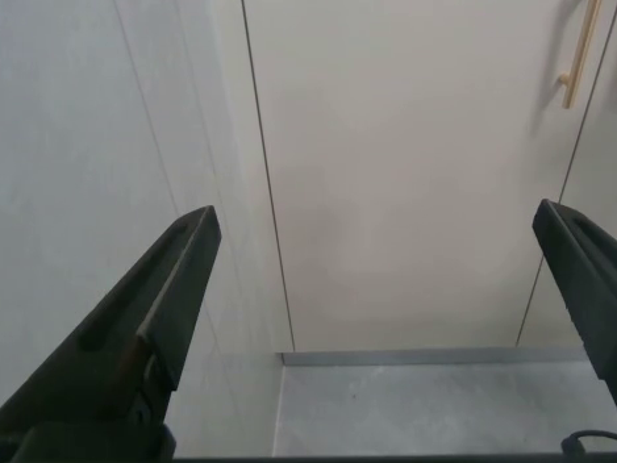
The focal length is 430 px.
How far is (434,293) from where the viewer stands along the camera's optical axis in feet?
2.446

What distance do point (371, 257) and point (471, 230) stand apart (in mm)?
167

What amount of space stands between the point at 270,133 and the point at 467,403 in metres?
0.632

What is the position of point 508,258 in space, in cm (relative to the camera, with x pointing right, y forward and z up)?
(33.6, 69.3, -4.5)

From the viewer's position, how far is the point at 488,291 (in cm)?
74.2

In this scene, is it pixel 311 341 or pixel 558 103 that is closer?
pixel 558 103

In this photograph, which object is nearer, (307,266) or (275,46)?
(275,46)

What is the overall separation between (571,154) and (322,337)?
508mm

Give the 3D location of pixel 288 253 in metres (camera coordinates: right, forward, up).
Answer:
(-0.031, 0.705, -0.035)

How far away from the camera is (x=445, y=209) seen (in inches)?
25.63

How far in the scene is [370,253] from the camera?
0.704 meters

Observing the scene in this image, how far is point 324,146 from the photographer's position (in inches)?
23.42

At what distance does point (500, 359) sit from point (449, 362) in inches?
4.57

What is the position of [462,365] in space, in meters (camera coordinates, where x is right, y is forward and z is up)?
(0.332, 0.897, -0.288)

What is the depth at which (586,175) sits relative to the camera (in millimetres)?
581

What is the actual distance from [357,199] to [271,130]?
166 mm

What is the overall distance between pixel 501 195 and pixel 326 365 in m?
0.500

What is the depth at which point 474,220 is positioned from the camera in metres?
0.660

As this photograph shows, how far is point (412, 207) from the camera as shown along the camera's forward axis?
0.651 m

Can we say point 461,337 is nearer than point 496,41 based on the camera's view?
No

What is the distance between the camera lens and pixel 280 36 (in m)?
0.496
